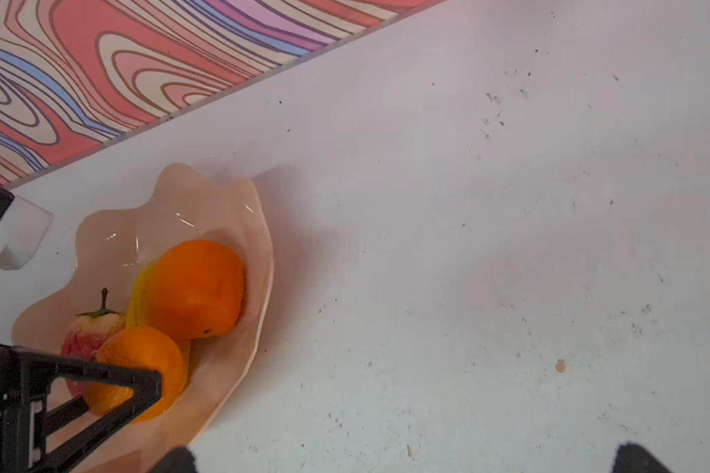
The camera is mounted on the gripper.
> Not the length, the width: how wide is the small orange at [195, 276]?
roughly 2.8in
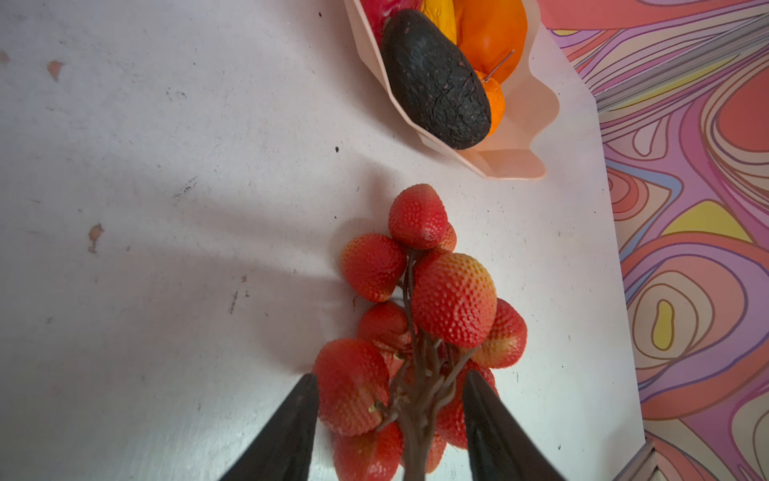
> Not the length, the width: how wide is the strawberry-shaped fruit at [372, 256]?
roughly 1.4in
